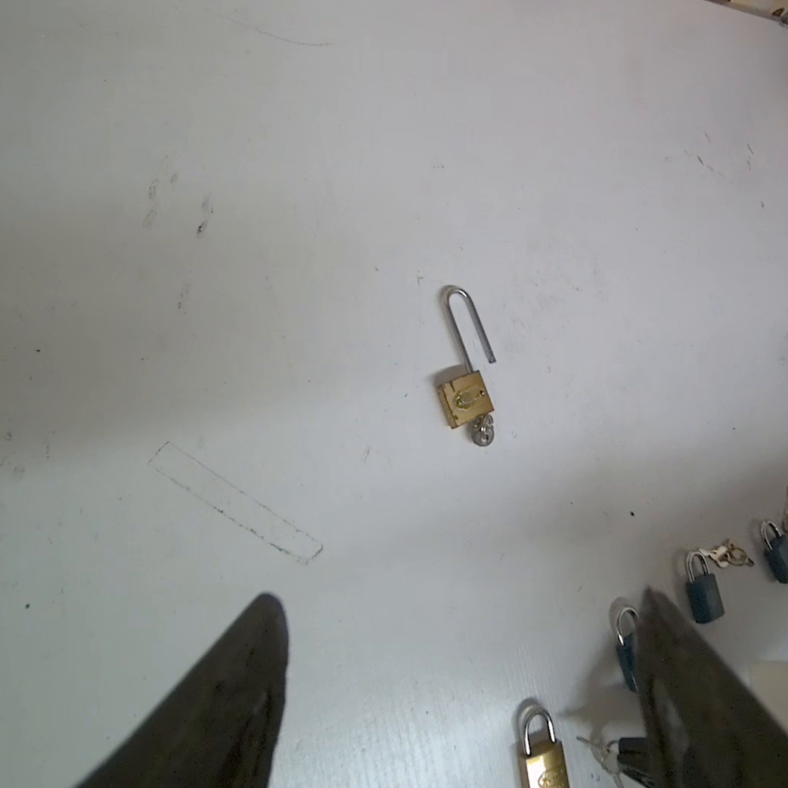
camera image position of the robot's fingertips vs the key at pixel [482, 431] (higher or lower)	lower
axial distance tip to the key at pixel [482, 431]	19 centimetres
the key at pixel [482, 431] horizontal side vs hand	right
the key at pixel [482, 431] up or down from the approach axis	down
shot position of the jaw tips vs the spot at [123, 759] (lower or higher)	higher
